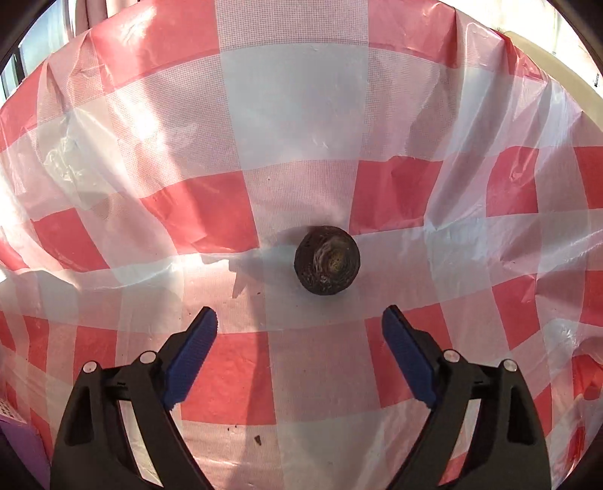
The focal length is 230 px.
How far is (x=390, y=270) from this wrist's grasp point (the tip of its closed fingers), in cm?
6.1

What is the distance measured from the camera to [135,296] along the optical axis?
0.428 feet

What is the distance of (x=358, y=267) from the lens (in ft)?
0.399

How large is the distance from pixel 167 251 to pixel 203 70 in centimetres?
10.7

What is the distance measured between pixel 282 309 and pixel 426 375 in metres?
0.086

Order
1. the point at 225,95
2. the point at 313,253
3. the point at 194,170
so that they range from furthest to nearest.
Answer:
the point at 313,253 > the point at 194,170 > the point at 225,95

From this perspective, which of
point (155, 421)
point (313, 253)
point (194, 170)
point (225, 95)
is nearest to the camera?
point (155, 421)

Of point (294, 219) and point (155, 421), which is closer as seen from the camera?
point (155, 421)

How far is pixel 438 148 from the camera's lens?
10.0 cm

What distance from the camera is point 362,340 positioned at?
11.9 centimetres

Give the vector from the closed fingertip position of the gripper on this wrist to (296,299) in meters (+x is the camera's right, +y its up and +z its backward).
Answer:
(-0.002, 0.006, -0.002)

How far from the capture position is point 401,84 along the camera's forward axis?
7.5 centimetres

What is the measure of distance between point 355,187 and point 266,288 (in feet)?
0.251

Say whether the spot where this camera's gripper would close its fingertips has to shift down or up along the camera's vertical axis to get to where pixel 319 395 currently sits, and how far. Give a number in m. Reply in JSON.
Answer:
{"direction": "down", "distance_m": 0.041}

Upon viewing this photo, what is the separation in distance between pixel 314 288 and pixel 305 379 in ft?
0.162

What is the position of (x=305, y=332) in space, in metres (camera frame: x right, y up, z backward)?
(0.002, -0.046, -0.122)

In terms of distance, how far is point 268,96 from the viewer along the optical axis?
3.00 inches

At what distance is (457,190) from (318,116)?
0.100 meters

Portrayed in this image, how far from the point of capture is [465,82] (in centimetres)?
7.0

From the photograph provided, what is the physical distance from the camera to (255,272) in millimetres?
139

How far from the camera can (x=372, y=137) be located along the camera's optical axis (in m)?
0.095

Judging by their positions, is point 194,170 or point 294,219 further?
point 294,219

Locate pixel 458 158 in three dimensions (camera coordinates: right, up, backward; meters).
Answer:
(0.090, 0.051, -0.103)

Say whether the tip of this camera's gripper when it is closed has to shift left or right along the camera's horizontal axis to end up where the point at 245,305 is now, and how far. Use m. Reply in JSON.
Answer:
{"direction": "left", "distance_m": 0.032}

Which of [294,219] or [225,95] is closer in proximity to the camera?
[225,95]

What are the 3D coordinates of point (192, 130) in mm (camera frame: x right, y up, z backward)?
(-45, 49, -80)

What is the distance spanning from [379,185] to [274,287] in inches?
3.26
